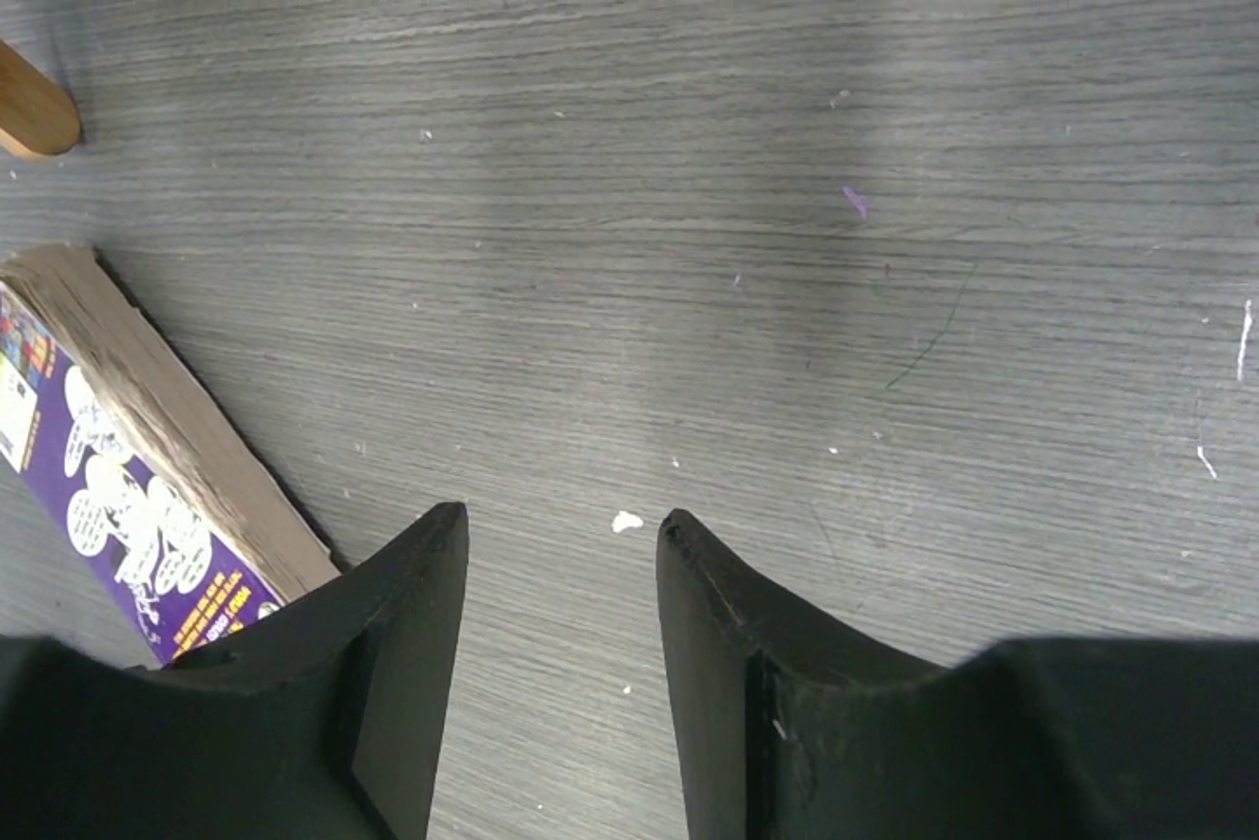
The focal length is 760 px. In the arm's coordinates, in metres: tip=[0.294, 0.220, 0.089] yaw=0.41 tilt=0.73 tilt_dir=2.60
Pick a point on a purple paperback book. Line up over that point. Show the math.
Purple paperback book: at (182, 585)
Spot straight below the gripper: (689, 421)
Error right in the image ≈ -0.212 m
Error up in the image ≈ -0.096 m
Image right, in the arm's axes = (cos(yaw), sin(yaw)) = (cos(0.41), sin(0.41)) = (0.917, 0.399)
Image up, in the arm's axes = (-sin(yaw), cos(yaw)) = (-0.399, 0.917)
Move = error right × image right + error up × image up = -0.212 × (0.917, 0.399) + (-0.096) × (-0.399, 0.917) = (-0.156, -0.173) m
Target = tip + move = (0.294, 0.220) + (-0.156, -0.173) = (0.138, 0.047) m
Length of the move = √((-0.156)² + (-0.173)²) = 0.233 m
Lined up before moving (within 0.02 m)? 0.233 ≥ 0.02, so no
